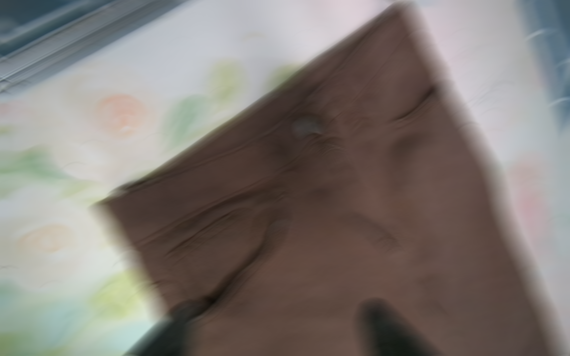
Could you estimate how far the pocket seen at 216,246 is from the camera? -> Around 16.3 centimeters
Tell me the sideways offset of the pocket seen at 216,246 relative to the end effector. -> Left by 4.8 centimeters
